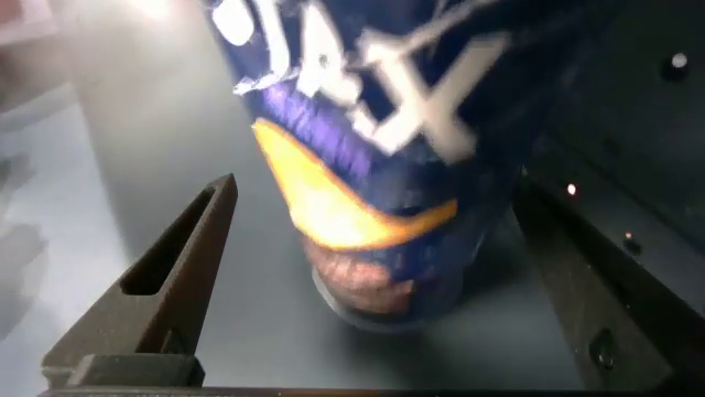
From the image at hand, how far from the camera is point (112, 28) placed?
0.889 feet

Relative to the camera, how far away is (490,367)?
0.136 m

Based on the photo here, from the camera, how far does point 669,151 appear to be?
85 millimetres

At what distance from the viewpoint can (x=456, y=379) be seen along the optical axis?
135mm

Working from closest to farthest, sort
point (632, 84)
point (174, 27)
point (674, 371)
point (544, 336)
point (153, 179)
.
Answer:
point (674, 371) → point (632, 84) → point (544, 336) → point (153, 179) → point (174, 27)

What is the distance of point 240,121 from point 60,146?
0.112 meters

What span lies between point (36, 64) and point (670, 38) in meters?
0.353

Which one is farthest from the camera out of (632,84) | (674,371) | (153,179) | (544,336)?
(153,179)

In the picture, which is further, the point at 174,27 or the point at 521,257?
the point at 174,27

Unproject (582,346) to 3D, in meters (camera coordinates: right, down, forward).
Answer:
(0.055, 0.035, 0.085)

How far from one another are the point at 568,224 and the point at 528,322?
6.4cm

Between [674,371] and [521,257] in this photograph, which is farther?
[521,257]

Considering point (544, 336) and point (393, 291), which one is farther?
point (544, 336)

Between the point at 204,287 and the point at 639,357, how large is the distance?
98mm

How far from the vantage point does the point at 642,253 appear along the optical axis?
0.107 meters

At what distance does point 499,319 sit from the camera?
143 mm

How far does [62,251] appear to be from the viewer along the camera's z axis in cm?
18.0

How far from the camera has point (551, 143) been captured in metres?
0.116

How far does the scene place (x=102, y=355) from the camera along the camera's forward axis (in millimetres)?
61

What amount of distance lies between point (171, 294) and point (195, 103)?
17.5 centimetres

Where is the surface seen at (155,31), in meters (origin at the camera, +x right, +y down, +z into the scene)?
(-0.144, -0.122, 0.263)

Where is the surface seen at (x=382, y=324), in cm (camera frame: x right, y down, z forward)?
(1.2, 4.9, 14.0)
